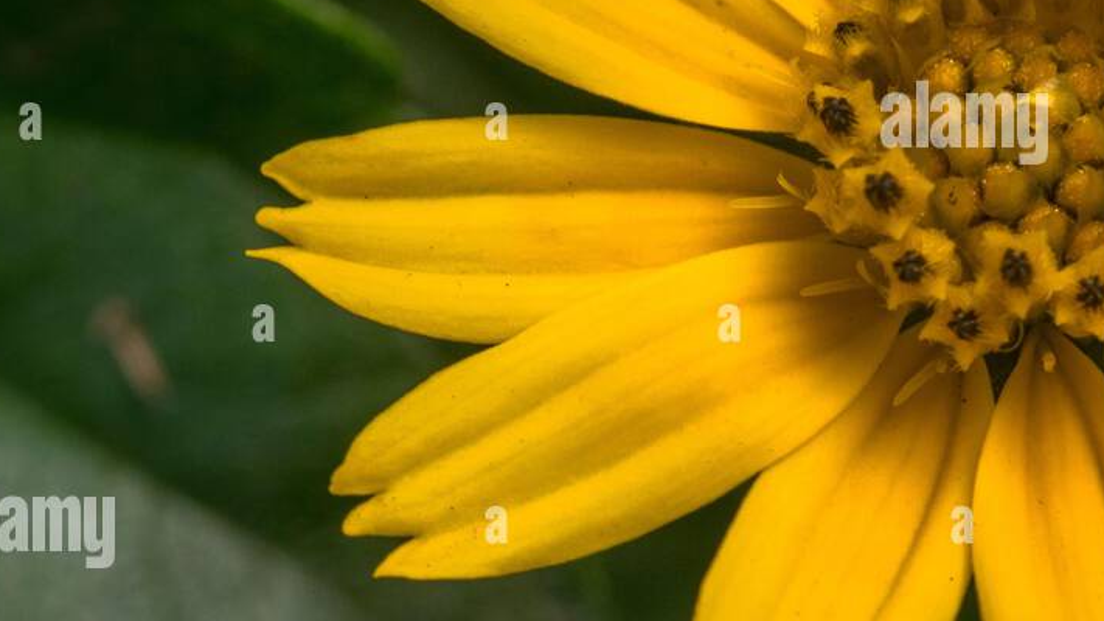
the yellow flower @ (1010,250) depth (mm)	58
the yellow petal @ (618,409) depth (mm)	55
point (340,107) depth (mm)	60
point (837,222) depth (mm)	59
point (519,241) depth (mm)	57
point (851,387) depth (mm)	58
